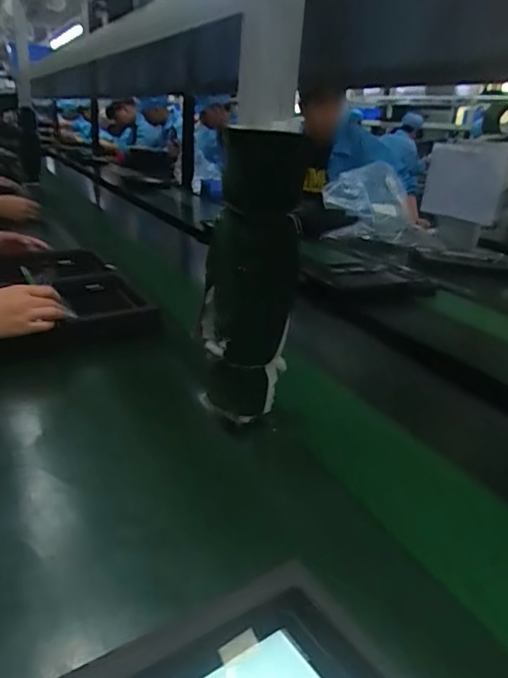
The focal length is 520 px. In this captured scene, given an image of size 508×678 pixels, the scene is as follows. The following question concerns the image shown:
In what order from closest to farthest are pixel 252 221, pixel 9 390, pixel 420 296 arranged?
pixel 252 221 → pixel 9 390 → pixel 420 296

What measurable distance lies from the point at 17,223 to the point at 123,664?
1349 mm

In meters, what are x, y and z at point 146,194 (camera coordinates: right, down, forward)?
(-0.469, -0.628, 2.271)

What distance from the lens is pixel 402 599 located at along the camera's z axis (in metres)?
0.397

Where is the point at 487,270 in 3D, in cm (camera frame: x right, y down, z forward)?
(63.1, -18.4, 141.2)

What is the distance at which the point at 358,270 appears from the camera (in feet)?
3.921

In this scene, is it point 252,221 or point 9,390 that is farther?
point 9,390

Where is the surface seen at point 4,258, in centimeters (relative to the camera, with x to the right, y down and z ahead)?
(-47.9, -15.5, 100.5)

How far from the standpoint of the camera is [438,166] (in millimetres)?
1618

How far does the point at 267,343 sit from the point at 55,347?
0.338m

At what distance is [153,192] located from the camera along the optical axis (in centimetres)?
228.9

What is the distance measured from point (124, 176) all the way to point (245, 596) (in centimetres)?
272.8

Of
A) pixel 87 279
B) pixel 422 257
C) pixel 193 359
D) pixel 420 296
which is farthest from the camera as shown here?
pixel 422 257

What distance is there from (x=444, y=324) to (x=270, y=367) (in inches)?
28.89

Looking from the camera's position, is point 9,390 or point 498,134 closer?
point 9,390

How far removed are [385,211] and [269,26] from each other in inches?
51.11

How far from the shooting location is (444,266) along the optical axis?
1.449 meters

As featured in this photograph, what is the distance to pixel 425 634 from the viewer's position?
0.367m

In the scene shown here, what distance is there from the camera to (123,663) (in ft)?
0.939

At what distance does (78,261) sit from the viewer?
1045mm

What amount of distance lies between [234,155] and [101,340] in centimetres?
36.7

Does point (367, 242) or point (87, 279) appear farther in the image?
point (367, 242)

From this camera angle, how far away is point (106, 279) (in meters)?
0.909
